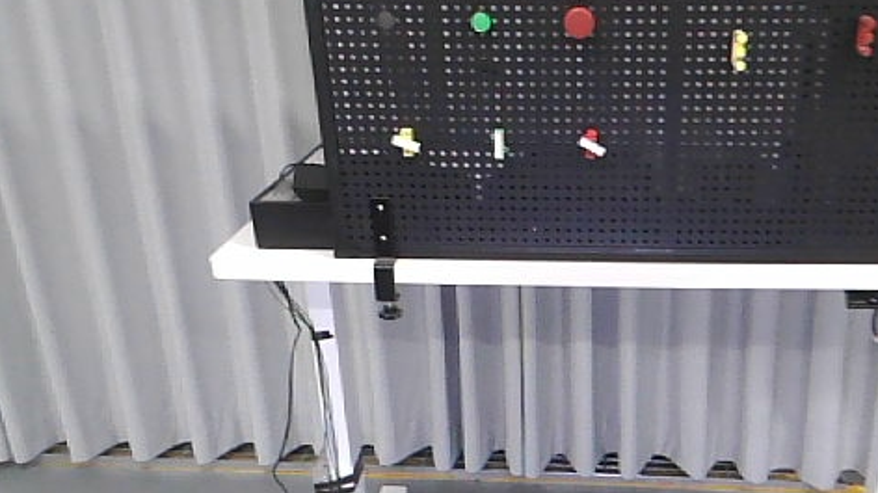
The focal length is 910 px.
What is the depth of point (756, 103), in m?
1.21
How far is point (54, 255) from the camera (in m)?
2.15
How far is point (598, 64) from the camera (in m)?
1.20
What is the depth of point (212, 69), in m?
1.96
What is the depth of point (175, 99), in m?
2.03
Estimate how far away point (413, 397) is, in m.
2.28
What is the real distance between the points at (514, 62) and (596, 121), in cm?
13.2
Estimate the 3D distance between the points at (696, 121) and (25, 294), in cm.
180.6
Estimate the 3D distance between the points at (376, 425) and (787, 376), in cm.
101.4
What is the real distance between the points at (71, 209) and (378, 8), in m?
1.38
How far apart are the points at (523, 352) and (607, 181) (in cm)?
88.9
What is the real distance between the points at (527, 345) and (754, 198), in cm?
93.0
